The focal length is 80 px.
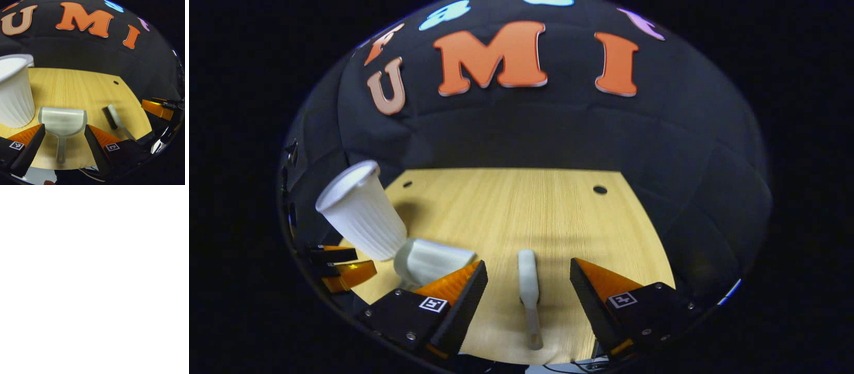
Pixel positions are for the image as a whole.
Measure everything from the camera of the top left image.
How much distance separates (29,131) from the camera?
75 mm

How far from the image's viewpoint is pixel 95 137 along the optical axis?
0.093 meters

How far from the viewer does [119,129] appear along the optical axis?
25.6cm

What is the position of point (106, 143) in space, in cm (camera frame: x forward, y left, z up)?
(8.0, -2.3, -6.6)

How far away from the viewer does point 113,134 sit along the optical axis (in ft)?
0.775

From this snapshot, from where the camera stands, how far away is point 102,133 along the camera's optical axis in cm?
10.6

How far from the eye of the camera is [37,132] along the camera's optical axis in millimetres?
82

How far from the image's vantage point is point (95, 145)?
0.078 m

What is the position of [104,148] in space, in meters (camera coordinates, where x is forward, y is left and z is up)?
(0.067, -0.019, -0.063)

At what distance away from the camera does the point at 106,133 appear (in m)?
0.104

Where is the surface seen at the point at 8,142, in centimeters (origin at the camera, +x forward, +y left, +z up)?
(3.2, 7.3, -5.9)

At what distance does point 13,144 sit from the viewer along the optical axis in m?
0.033
